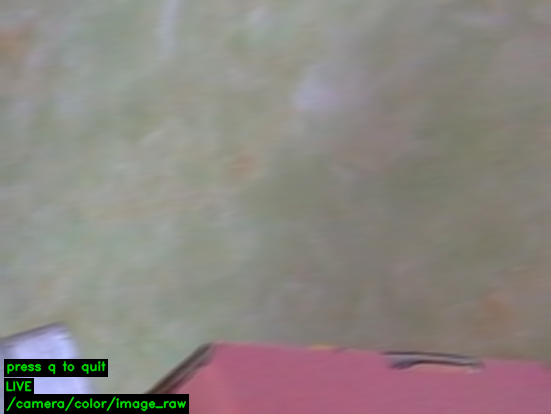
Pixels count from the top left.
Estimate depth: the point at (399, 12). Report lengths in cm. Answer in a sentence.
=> In camera coordinates, the point at (399, 12) has a depth of 25.1 centimetres.
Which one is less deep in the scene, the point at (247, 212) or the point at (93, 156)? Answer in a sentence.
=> In this photo, of the point at (247, 212) and the point at (93, 156), the one closer to the camera is the point at (247, 212).
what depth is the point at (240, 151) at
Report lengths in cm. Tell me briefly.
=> The point at (240, 151) is at a depth of 29.3 centimetres.
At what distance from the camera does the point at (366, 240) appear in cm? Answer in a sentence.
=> In this image, the depth of the point at (366, 240) is roughly 24.4 centimetres.
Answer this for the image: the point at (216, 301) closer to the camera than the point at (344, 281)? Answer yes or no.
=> No.
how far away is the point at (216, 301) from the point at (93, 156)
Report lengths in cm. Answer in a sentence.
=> The estimated distance from the point at (216, 301) to the point at (93, 156) is 11.6 centimetres.
